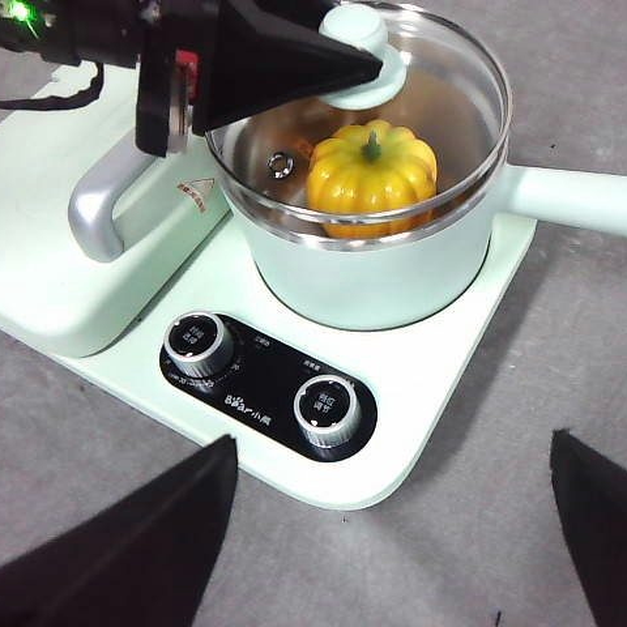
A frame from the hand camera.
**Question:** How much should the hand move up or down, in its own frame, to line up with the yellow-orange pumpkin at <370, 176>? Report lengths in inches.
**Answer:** 0.9 inches up

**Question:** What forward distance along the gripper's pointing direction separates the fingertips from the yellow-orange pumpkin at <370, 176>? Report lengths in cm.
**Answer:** 23.8 centimetres

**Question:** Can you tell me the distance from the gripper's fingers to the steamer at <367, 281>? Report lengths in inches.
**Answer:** 7.3 inches

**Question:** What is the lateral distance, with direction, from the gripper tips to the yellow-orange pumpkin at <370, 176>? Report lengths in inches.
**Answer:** 0.5 inches to the left

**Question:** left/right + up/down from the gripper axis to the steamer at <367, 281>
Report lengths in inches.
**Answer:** 0.5 inches to the left; 0.9 inches down

